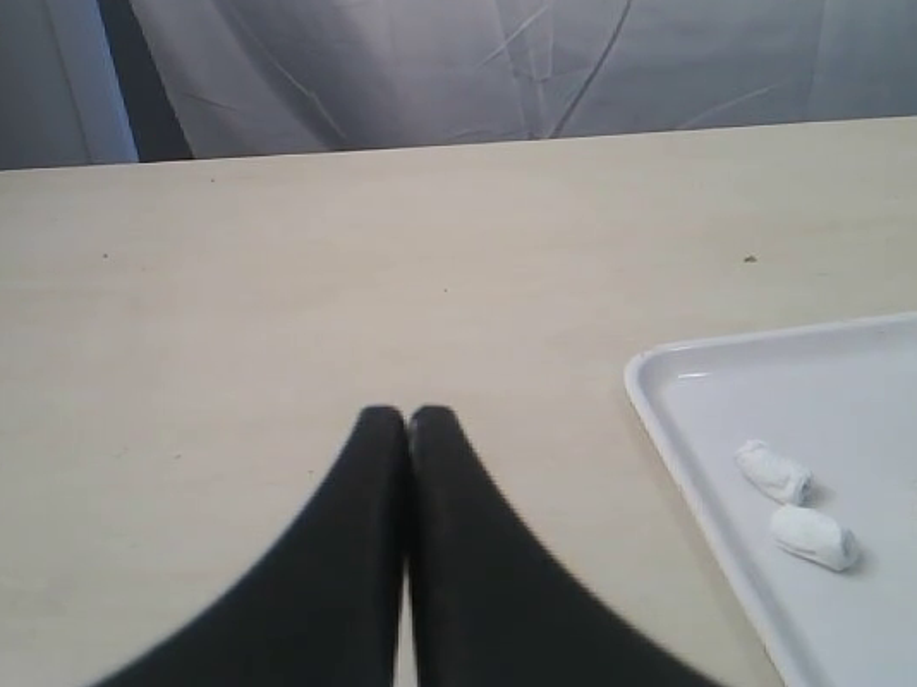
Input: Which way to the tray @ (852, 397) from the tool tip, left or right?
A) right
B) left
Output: A
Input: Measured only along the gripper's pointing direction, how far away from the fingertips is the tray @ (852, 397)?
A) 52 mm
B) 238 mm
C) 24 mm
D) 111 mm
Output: B
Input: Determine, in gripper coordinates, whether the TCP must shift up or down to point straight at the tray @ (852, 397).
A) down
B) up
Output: A
